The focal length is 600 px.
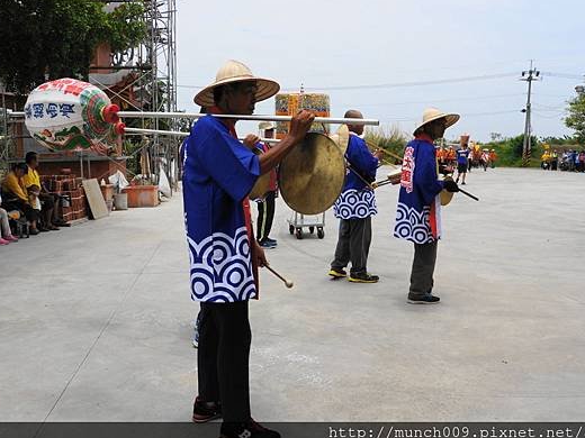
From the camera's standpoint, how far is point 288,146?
282cm

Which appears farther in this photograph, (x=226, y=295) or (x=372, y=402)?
(x=372, y=402)

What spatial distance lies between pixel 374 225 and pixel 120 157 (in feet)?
28.1

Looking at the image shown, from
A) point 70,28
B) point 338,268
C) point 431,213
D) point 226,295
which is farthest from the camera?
point 70,28

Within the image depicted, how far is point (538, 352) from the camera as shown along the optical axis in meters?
4.32

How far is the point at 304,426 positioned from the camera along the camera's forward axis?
3.20 meters

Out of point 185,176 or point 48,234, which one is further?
point 48,234

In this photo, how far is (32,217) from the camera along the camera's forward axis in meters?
10.0

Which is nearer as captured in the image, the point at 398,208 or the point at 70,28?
the point at 398,208

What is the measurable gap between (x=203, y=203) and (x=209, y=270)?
0.32 metres

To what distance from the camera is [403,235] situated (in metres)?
5.57

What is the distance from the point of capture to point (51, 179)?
37.1 ft

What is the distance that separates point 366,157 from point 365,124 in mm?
3204

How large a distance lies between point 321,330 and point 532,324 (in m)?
1.79

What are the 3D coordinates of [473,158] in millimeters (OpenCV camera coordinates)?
(11516, -3839, 38116)

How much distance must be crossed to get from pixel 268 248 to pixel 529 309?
410cm

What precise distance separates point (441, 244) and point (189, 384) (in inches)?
235

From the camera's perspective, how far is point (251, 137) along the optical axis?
3.73 meters

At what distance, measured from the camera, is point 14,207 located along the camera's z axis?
9.69 meters

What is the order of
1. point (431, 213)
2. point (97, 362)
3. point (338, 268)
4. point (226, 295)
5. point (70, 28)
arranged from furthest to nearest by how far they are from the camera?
point (70, 28) > point (338, 268) > point (431, 213) > point (97, 362) > point (226, 295)

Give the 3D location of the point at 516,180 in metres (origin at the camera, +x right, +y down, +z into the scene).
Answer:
(9.61, -1.66, 25.56)

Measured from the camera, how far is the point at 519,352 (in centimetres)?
433

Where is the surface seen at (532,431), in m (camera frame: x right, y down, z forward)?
(1.26, 1.11, 3.12)
